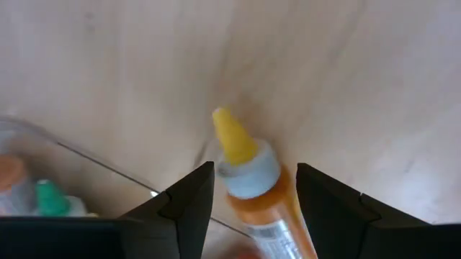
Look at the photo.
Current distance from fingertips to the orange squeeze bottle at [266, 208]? That's about 0.02 meters.
